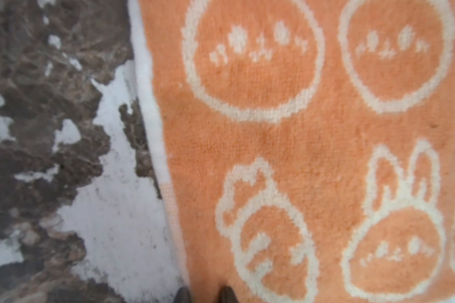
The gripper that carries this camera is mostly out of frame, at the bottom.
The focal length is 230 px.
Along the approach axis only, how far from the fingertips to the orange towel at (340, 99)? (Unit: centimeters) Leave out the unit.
3.0
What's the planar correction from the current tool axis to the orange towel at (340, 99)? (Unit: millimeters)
55 to the right, 70 up
